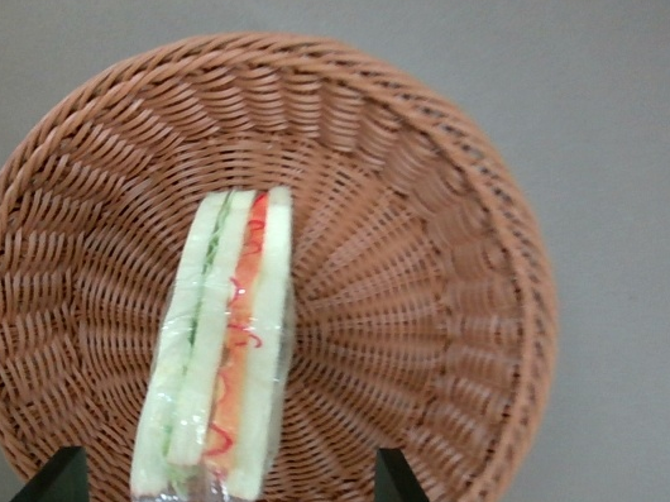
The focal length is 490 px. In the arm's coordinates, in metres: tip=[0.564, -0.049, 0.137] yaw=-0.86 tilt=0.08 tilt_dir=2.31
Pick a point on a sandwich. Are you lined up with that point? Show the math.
Sandwich: pixel (224, 368)
Spot straight below the gripper: (242, 431)
Gap right in the image: about -0.009 m
Gap up in the image: about 0.019 m
Image right, in the arm's axes = (cos(yaw), sin(yaw)) = (cos(-0.86), sin(-0.86)) = (0.652, -0.758)
Image up, in the arm's axes = (-sin(yaw), cos(yaw)) = (0.758, 0.652)
Move = gap right * image right + gap up * image up = -0.009 * (0.652, -0.758) + 0.019 * (0.758, 0.652) = (0.009, 0.019) m
New position = tip + move = (0.564, -0.049) + (0.009, 0.019) = (0.573, -0.030) m
Length of the move = sqrt(0.009^2 + 0.019^2) = 0.021 m
Lined up (within 0.02 m)? 0.021 >= 0.02, so no
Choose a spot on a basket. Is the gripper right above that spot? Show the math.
Basket: pixel (432, 306)
Spot straight below the gripper: (242, 431)
Gap right in the image: about 0.093 m
Gap up in the image: about 0.028 m
Image right, in the arm's axes = (cos(yaw), sin(yaw)) = (cos(-0.86), sin(-0.86)) = (0.652, -0.758)
Image up, in the arm's axes = (-sin(yaw), cos(yaw)) = (0.758, 0.652)
Move = gap right * image right + gap up * image up = 0.093 * (0.652, -0.758) + 0.028 * (0.758, 0.652) = (0.082, -0.052) m
New position = tip + move = (0.564, -0.049) + (0.082, -0.052) = (0.646, -0.101) m
Length of the move = sqrt(0.082^2 + (-0.052)^2) = 0.097 m
Lined up (within 0.02 m)? 0.097 >= 0.02, so no
